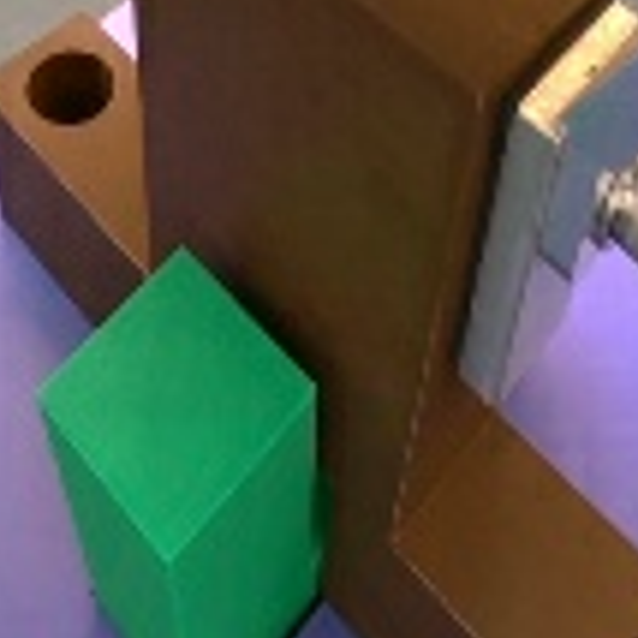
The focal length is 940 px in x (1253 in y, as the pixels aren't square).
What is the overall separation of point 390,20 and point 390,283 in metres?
0.030

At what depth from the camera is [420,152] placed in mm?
118

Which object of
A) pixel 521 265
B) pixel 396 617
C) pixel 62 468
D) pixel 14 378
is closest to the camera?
pixel 521 265

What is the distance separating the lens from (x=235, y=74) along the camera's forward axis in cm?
13.9

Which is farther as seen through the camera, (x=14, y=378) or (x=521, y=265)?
(x=14, y=378)

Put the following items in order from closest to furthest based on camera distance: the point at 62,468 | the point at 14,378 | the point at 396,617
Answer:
the point at 62,468
the point at 396,617
the point at 14,378

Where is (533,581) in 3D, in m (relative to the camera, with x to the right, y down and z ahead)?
(0.037, 0.034, 0.162)

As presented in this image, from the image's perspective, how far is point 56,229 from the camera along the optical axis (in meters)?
0.214

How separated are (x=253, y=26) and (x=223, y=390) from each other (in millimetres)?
40

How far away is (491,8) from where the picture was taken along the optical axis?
11.6cm

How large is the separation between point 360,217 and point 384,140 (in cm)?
1.2

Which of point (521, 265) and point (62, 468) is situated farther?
point (62, 468)

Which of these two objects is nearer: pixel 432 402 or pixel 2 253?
pixel 432 402

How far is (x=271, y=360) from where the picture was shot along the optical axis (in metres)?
0.144

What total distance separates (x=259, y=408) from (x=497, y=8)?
5.4cm

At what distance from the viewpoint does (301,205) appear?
14.1cm

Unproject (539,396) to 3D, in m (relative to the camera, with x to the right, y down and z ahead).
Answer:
(0.048, 0.013, 0.205)

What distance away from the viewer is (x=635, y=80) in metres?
0.102

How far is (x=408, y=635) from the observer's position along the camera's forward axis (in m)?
0.171

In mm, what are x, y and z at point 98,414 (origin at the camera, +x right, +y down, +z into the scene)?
(-33, 11, 137)

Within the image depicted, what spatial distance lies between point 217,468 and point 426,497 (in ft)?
0.159

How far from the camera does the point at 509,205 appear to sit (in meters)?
0.121

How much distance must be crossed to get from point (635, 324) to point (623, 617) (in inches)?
2.66
